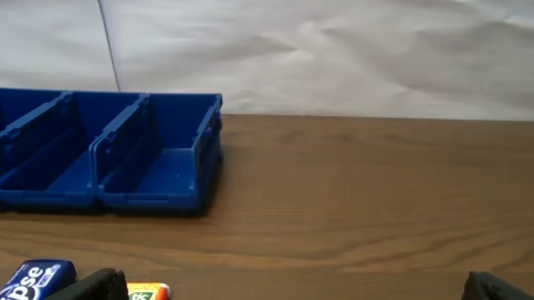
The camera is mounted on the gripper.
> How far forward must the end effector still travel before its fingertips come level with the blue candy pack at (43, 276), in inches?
approx. 4.8 inches
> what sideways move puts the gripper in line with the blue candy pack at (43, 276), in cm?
19.6 centimeters to the left
